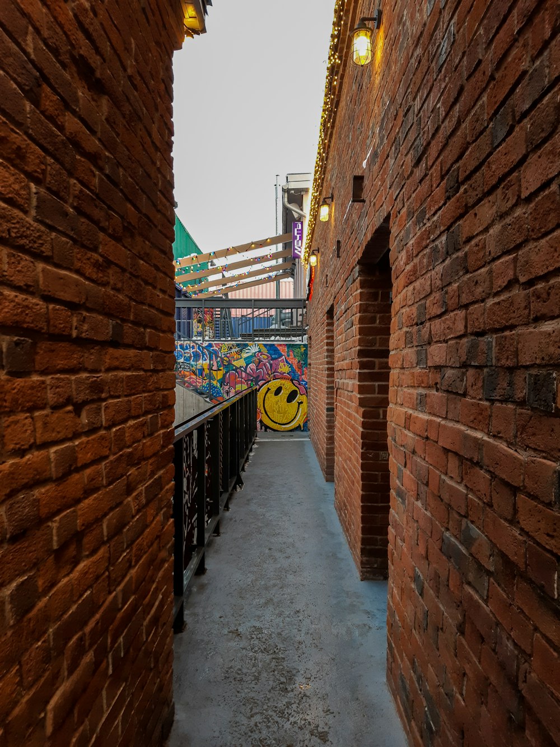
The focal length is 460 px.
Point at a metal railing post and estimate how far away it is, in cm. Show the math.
Pixel: (179, 534)
Edges: (179, 439), (179, 631)
Apparent size = 631 − 439 = 192 px
True size ≈ 94.4 cm
Depth = focal length × true size ÷ apparent size = 460 × 94.4 ÷ 192 = 226.2 cm
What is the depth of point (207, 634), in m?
2.18
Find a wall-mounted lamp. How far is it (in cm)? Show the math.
Pixel: (364, 40)
Edges: (357, 64), (378, 8)
Apparent size = √((378 − 357)² + (64 − 8)²) = 60 px
True size ≈ 28.1 cm
Depth = focal length × true size ÷ apparent size = 460 × 28.1 ÷ 60 = 215.4 cm
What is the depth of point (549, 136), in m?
1.31
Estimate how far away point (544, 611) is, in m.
1.32
